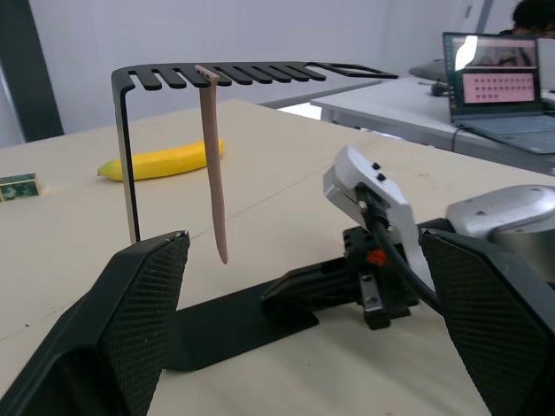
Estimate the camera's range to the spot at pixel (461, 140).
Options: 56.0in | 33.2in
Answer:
33.2in
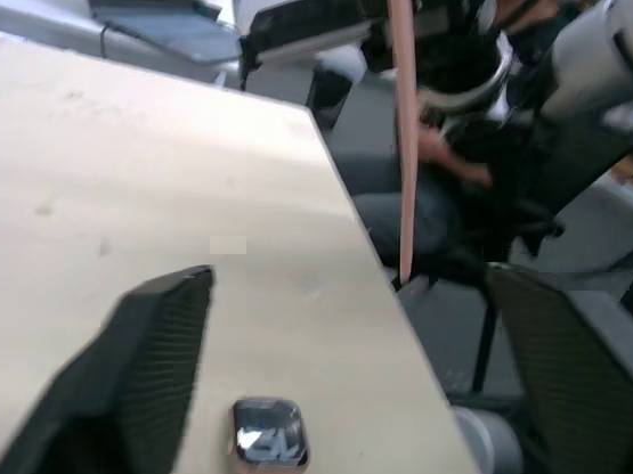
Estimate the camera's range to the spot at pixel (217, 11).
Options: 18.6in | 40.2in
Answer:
40.2in
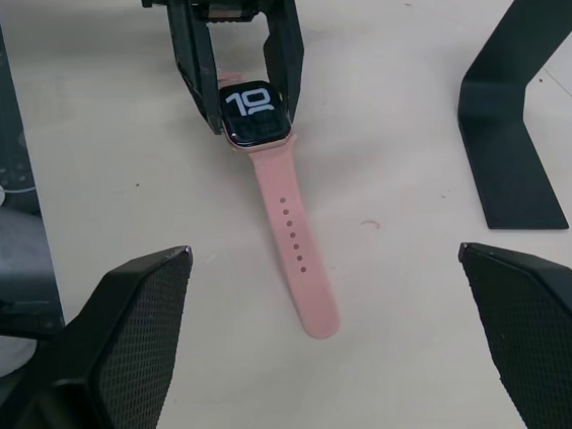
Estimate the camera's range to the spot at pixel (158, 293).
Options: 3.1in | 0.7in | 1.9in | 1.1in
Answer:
3.1in
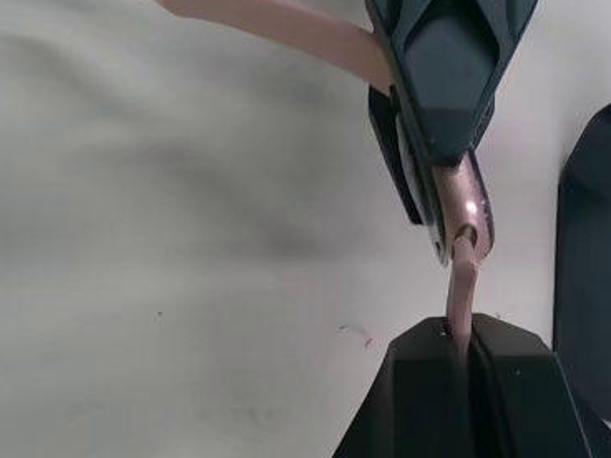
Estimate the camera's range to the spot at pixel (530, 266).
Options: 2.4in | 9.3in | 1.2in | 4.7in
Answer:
9.3in
